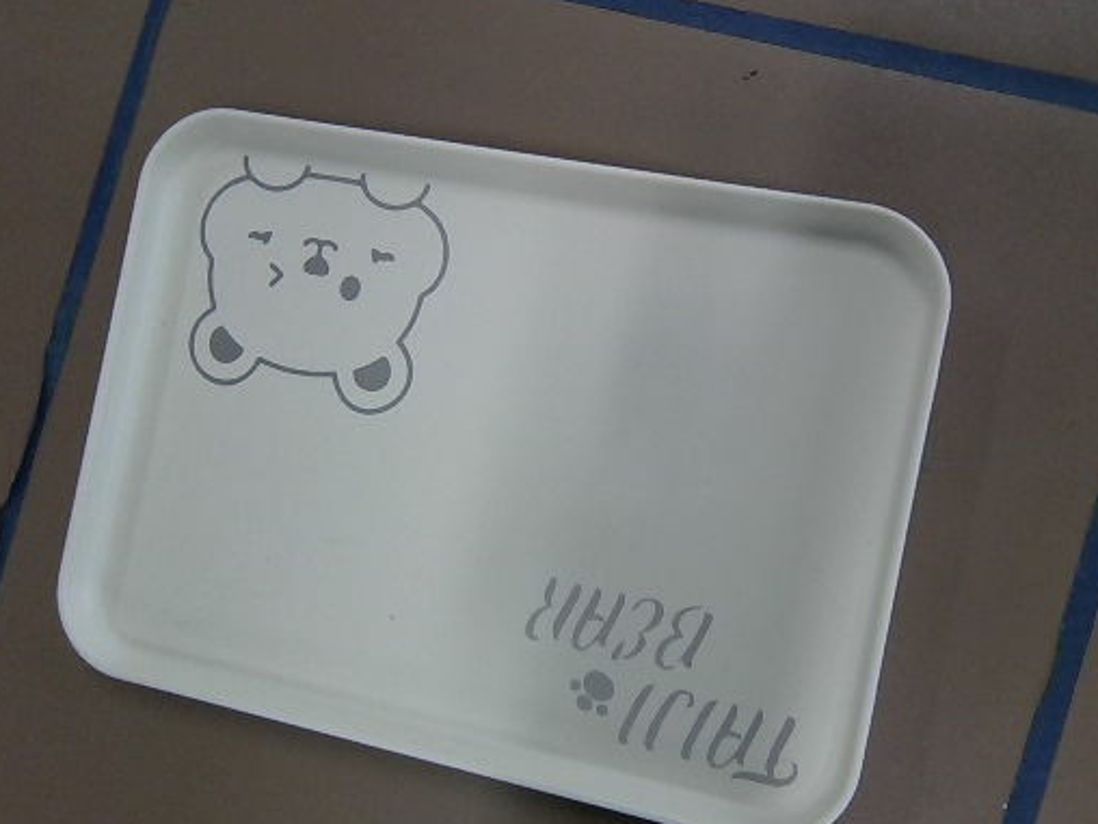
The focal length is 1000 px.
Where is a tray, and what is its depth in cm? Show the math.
Pixel: (502, 463)
Edges: (100, 383), (901, 544)
Size in the image = √((901 - 100)² + (544 - 383)²) = 817 px
Actual size ≈ 30.8 cm
Depth = focal length · actual size / size in the image = 1000 · 30.8 / 817 = 37.7 cm
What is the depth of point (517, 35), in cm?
37.9
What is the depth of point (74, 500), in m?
0.400
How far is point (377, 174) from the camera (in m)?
0.383
